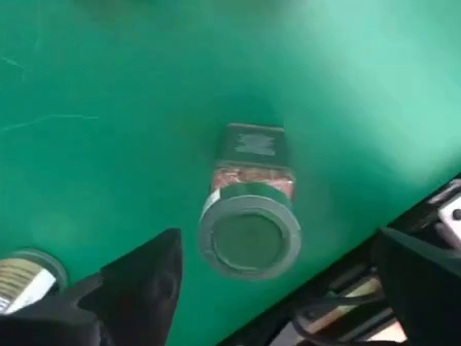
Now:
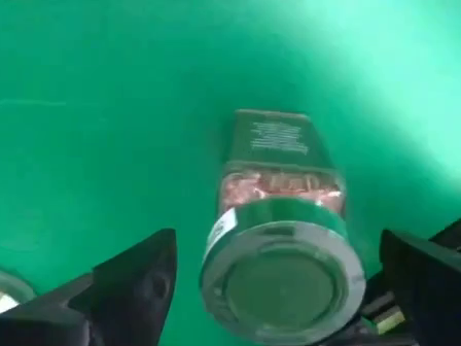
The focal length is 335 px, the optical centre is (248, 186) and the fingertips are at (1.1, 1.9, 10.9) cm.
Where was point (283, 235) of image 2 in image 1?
[248, 203]
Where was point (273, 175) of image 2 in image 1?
[248, 170]
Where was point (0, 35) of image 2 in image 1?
[52, 66]
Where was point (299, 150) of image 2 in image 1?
[268, 154]
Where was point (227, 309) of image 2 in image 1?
[214, 251]
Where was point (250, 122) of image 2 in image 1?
[237, 133]
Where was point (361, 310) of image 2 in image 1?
[328, 285]
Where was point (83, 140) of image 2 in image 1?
[109, 145]
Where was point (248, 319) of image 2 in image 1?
[228, 260]
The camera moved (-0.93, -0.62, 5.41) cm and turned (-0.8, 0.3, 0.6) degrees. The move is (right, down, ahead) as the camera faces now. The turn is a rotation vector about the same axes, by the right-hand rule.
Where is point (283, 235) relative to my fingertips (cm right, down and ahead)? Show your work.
Match in image 1: (248, 203)
Lens distortion: small
Without the rotation = (248, 203) rotated by (0.8, -0.3, -0.6) degrees = (246, 198)
Parallax in x = 246 - 283 = -37 px
Pixels from centre = 246 - 248 = -2 px
Depth = (focal length * move right - pixels from centre * move ahead) / parallax = (335 * (-0.93) - (-2) * 5.41) / (-37) = (-311.55 - (-10.82)) / (-37) = -300.73 / (-37) = 8.1 cm
Right of the camera = (x - centre x) * depth / focal length = (283 - 248) * 8.1 / 335 = 0.8 cm
Down from the camera = (y - centre y) * depth / focal length = (235 - 186) * 8.1 / 335 = 1.2 cm
From the fingertips = (right, down, depth) - fingertips = (0.8, 1.2, 8.1) - (1.1, 1.9, 10.9) = (-0.3, -0.7, -2.8) cm
Between the fingers? maybe
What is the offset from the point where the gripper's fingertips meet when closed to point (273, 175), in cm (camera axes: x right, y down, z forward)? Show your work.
Match in image 1: (248, 170)
Lens distortion: small
Without the rotation = (248, 170) rotated by (0.8, -0.3, -0.6) degrees = (246, 165)
Parallax in x = 246 - 273 = -27 px
Pixels from centre = 246 - 248 = -2 px
Depth = (focal length * move right - pixels from centre * move ahead) / parallax = (335 * (-0.93) - (-2) * 5.41) / (-27) = (-311.55 - (-10.82)) / (-27) = -300.73 / (-27) = 11.1 cm
Right of the camera = (x - centre x) * depth / focal length = (273 - 248) * 11.1 / 335 = 0.8 cm
Down from the camera = (y - centre y) * depth / focal length = (175 - 186) * 11.1 / 335 = -0.4 cm
From the fingertips = (right, down, depth) - fingertips = (0.8, -0.4, 11.1) - (1.1, 1.9, 10.9) = (-0.3, -2.3, 0.2) cm
Between the fingers? no
